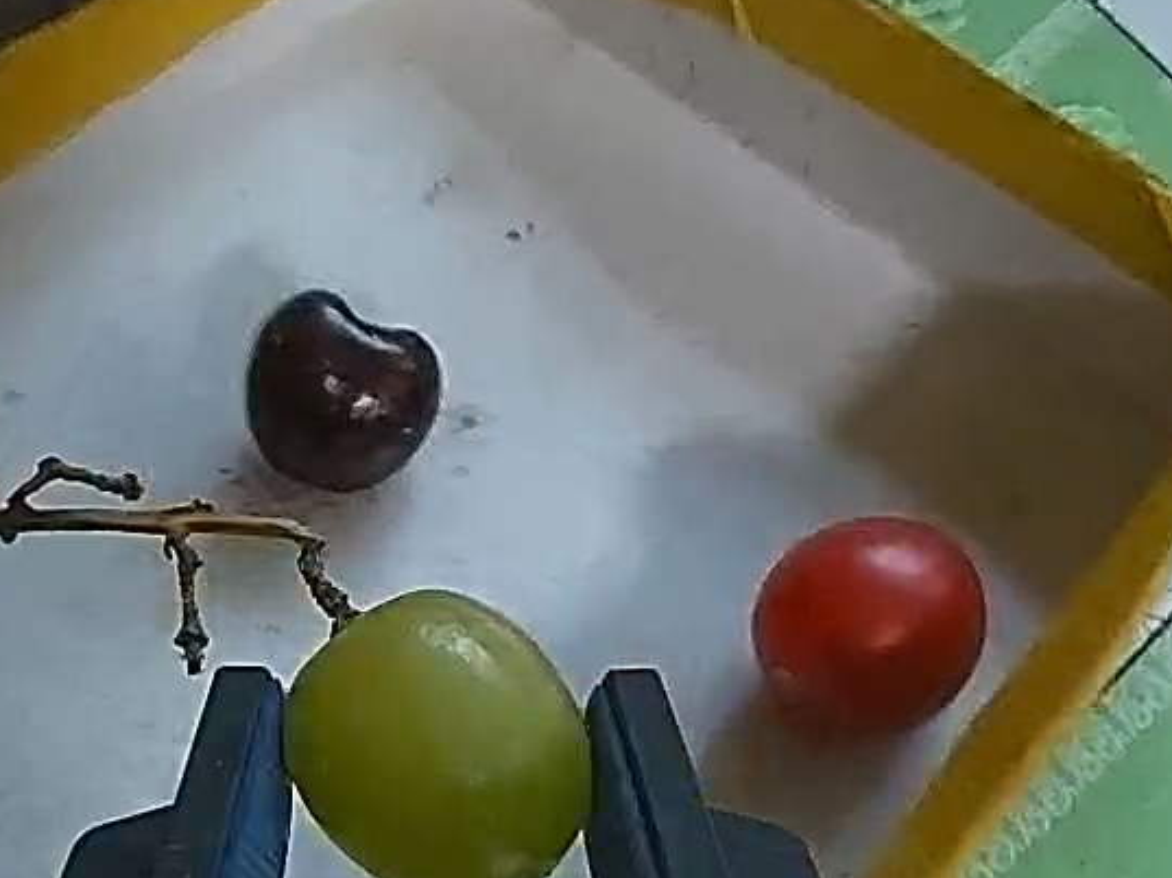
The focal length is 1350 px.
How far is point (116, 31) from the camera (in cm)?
23.5
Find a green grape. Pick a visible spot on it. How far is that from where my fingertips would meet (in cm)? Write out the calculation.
Where the fingertips would meet: at (421, 743), depth ≈ 12.9 cm
Green grape: at (441, 756), depth ≈ 10.7 cm
Forward = object depth - fingertip depth = 10.7 - 12.9 = -2.2 cm
Right of the fingertips ≈ 0.2 cm
Down from the fingertips ≈ -0.5 cm
Total distance = √(forward² + right² + down²) = √((-2.2)² + 0.2² + (-0.5)²) = 2.3 cm
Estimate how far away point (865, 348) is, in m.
0.215
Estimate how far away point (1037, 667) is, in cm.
15.6
